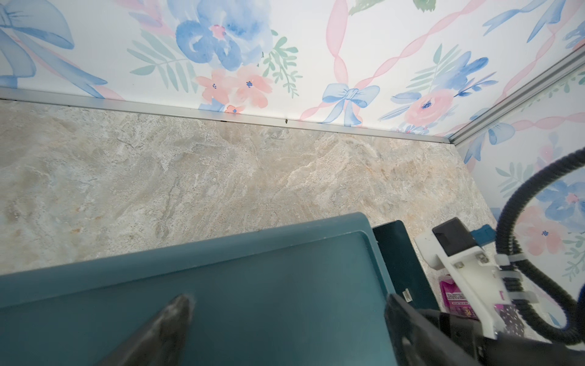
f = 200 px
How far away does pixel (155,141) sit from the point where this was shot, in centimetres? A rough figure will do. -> Around 35 cm.
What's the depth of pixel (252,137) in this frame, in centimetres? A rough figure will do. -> Approximately 42 cm.
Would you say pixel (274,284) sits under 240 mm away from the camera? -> yes
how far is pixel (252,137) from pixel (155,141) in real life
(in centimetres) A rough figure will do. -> My estimate is 17 cm.
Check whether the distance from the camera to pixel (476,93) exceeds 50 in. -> no
